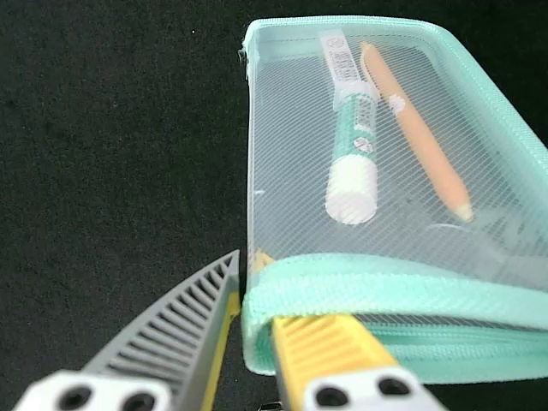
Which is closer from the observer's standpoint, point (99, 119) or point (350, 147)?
point (350, 147)

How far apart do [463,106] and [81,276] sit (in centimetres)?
26.2

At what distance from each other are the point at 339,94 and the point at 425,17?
0.343 feet

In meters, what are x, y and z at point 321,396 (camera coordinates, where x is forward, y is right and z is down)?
(0.073, 0.011, 0.036)

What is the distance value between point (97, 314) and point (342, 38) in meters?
0.24

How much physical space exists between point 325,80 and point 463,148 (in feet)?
0.24

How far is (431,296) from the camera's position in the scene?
101 millimetres

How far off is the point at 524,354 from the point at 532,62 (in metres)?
0.20

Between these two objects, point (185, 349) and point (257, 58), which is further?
point (257, 58)

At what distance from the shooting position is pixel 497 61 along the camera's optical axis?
0.808 ft

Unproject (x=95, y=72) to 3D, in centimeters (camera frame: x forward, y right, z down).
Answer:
(26.0, -11.3, -8.5)

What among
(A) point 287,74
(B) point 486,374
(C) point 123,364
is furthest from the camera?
(A) point 287,74

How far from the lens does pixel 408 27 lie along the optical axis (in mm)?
223

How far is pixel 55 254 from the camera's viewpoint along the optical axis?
27.6 cm

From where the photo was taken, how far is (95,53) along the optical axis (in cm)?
25.9

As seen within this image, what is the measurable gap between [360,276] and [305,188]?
0.194 ft

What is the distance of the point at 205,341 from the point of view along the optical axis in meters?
0.09

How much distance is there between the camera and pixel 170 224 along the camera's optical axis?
0.27 m

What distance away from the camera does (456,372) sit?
0.13 metres

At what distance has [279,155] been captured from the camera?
170mm

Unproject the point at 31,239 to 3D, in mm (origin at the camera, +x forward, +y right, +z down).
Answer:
(275, -164, 27)

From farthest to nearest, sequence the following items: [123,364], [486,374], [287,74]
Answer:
[287,74] > [486,374] > [123,364]

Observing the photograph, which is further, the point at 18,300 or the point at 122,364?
the point at 18,300
